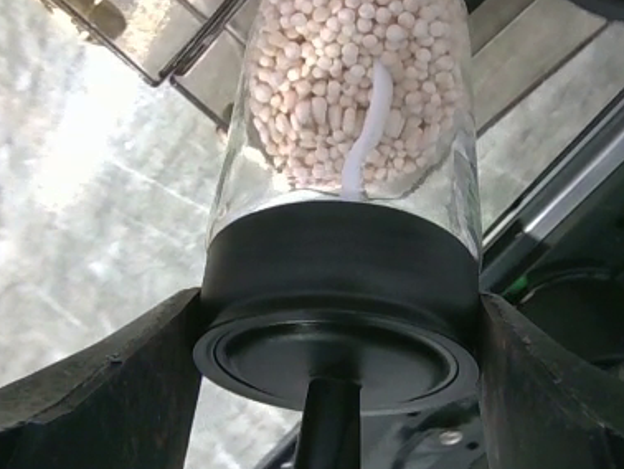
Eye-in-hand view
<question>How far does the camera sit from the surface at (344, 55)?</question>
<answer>14.7 cm</answer>
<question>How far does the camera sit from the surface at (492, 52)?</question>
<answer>24.0 cm</answer>
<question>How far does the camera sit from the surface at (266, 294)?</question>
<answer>12.3 cm</answer>
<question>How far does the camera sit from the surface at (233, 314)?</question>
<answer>12.5 cm</answer>
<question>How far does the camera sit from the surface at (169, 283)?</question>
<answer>31.2 cm</answer>
